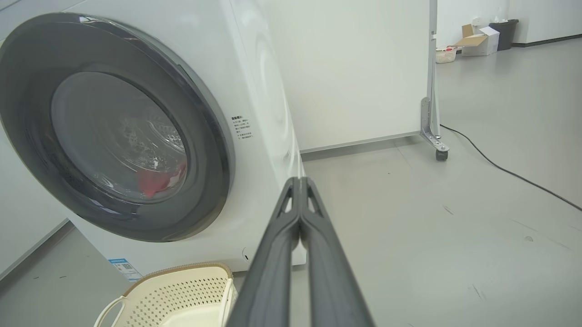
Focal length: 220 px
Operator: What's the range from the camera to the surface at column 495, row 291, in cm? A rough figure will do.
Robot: about 44 cm
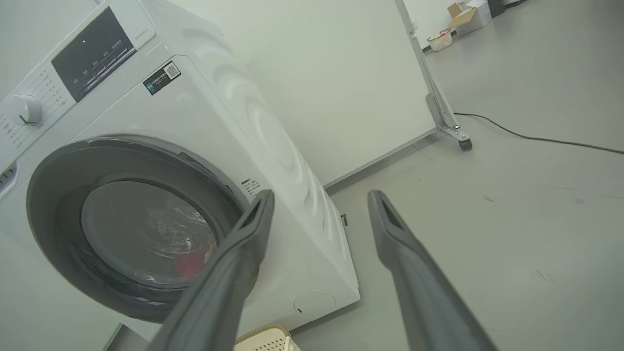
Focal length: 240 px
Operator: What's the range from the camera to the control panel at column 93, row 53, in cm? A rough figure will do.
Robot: about 34 cm
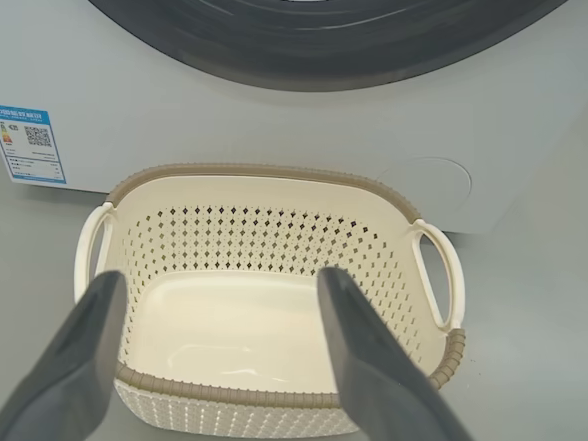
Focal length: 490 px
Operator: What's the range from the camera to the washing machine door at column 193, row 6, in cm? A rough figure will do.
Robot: about 33 cm
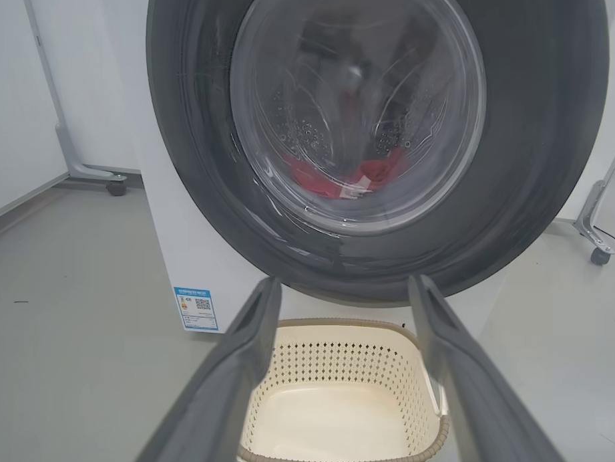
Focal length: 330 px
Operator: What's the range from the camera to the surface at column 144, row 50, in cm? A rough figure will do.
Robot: about 39 cm
